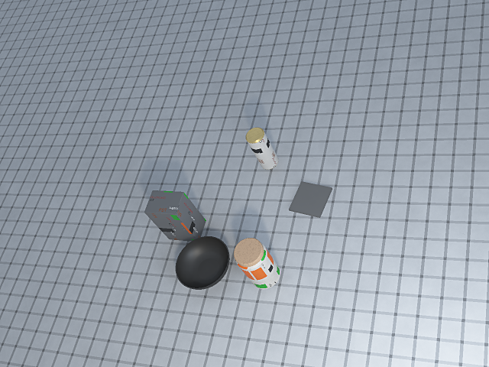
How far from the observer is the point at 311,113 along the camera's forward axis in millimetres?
1856

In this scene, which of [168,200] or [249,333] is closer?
[249,333]

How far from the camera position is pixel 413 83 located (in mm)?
1786

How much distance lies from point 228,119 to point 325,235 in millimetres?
532

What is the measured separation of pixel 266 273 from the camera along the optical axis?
1537mm

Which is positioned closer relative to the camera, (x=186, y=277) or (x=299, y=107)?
(x=186, y=277)

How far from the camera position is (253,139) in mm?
1698

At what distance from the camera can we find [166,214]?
5.386ft

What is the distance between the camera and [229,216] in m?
1.757

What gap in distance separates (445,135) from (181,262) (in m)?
0.763

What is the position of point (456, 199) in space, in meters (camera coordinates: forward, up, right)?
(1.549, -0.040, 0.512)

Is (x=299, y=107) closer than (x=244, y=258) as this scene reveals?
No

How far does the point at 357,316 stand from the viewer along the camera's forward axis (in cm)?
147.6

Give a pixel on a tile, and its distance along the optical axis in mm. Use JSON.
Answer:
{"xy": [310, 199], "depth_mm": 1688}

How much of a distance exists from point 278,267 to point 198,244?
0.786 feet

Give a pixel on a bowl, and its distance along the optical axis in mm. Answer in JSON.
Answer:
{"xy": [202, 263], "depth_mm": 1699}

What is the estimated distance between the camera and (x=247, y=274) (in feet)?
5.023

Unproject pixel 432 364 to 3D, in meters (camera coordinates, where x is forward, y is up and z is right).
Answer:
(1.362, -0.384, 0.398)

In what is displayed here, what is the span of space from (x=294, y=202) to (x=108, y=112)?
80.9 cm
